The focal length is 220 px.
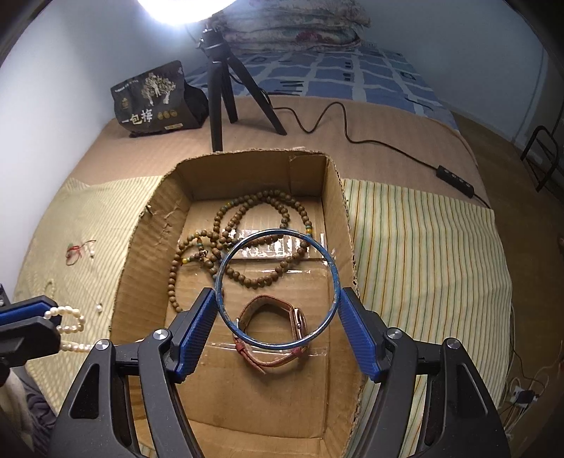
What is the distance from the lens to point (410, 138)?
0.29 meters

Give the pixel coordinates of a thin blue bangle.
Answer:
[276,289]

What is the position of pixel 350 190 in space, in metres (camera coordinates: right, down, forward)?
(0.085, -0.051, 0.240)

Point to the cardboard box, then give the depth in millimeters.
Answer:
[337, 196], 170 millimeters

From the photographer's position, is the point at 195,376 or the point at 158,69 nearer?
the point at 195,376

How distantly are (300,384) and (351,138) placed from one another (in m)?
0.32

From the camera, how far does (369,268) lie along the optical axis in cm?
18.8

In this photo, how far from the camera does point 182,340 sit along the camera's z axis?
0.235ft

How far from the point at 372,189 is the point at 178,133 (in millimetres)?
370

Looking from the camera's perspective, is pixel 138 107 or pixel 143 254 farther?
pixel 138 107

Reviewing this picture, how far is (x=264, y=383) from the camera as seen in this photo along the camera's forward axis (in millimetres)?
145

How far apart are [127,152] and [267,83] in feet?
1.31

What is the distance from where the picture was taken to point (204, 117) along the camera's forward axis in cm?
37.7

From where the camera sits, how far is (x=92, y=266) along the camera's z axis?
0.750 ft

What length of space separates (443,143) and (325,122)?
22.7 centimetres

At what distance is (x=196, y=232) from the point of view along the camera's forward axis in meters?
0.22

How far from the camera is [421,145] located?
28.2cm

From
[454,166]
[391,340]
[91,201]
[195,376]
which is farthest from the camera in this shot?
[91,201]

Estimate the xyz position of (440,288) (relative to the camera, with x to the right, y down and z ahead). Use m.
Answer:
(0.160, 0.053, 0.165)
